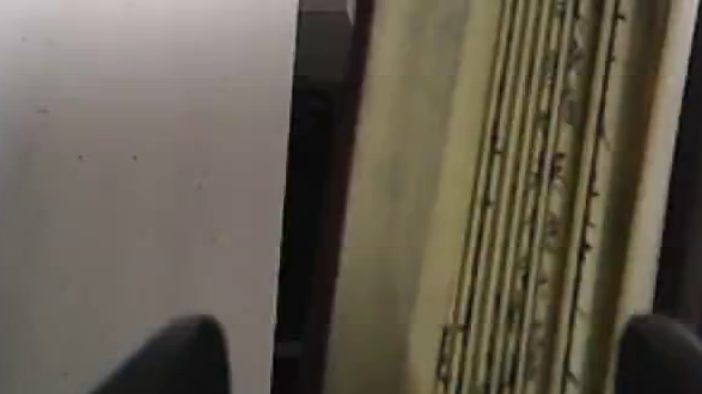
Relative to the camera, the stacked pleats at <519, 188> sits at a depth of 15.9 cm.
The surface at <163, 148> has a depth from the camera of 34.8 cm.
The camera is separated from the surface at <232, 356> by 45.5 cm.
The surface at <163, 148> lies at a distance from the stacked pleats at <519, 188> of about 20.8 cm.
